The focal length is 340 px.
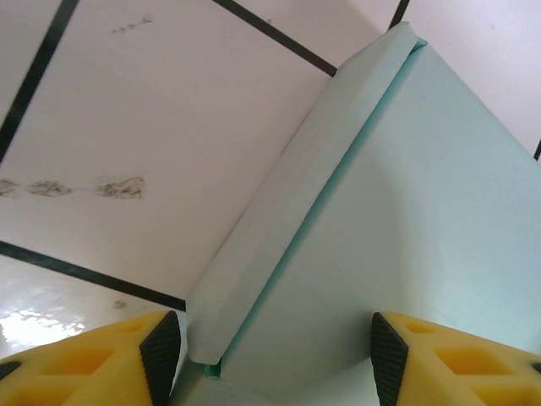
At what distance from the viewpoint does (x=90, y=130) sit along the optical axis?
0.337ft

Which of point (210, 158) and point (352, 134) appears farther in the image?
point (210, 158)

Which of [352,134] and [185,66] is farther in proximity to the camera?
[185,66]

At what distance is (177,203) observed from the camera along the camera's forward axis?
4.44 inches

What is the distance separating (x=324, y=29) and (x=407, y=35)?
0.044m

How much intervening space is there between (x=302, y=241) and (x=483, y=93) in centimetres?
12.5

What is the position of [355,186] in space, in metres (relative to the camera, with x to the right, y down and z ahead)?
(0.023, -0.005, 0.088)

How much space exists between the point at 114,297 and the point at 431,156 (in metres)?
0.108

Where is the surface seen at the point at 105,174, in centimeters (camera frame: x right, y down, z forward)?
(-5.2, -1.0, 10.5)

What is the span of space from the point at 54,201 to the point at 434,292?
0.395 ft

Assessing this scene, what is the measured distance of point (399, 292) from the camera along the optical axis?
0.315 feet

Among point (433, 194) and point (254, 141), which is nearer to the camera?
point (433, 194)

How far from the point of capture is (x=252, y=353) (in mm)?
82

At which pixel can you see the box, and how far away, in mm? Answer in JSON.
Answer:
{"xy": [406, 211], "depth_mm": 95}

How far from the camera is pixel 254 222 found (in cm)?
9.9

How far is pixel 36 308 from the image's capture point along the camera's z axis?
10.2 centimetres

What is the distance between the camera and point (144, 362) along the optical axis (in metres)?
0.073

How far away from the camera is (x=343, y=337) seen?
0.091 m
